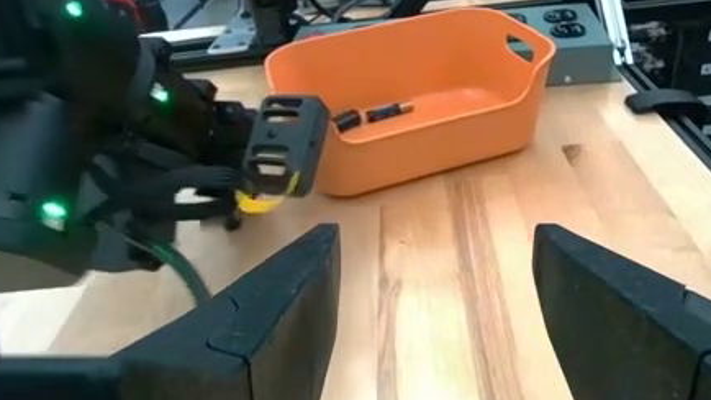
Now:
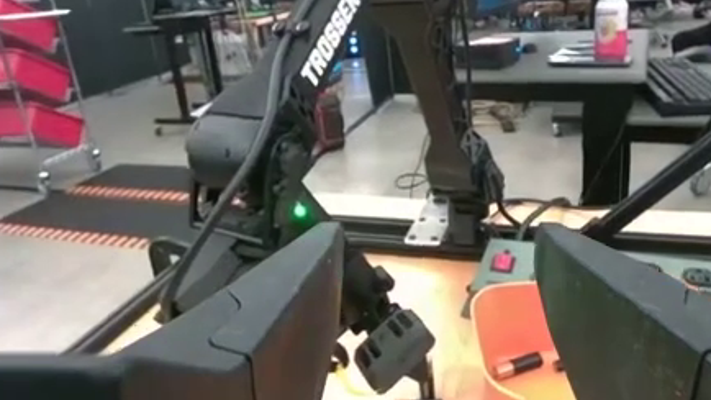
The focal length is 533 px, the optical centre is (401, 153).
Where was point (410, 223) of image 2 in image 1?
[214, 38]
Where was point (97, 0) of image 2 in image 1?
out of view
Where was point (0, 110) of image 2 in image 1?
out of view
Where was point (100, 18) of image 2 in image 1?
out of view
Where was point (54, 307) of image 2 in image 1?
out of view
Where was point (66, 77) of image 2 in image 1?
out of view
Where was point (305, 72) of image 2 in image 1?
out of view
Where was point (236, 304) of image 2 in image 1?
on the gripper
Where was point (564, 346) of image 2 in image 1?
on the gripper
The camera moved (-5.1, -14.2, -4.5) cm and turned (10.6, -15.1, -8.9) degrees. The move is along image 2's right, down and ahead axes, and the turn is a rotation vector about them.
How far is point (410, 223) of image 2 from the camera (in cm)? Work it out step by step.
Same point in image 1: (214, 38)
Lens distortion: small
With the camera's turn undone = (214, 38) rotated by (-10.6, 15.1, 8.9) degrees = (375, 127)
Shift in y = 127 − 223 = -96 px
Pixels from centre = 127 − 153 = -26 px
Depth = (focal length × move down − pixels from centre × move ahead) / shift = (533 × (-14.2) − (-26) × (-4.5)) / (-96) = (-7568.6 − 117) / (-96) = -7685.6 / (-96) = 80.1 cm
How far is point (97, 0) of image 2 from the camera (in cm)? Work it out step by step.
Same point in image 1: out of view, so can't triangulate
Depth ≈ 475.0 cm
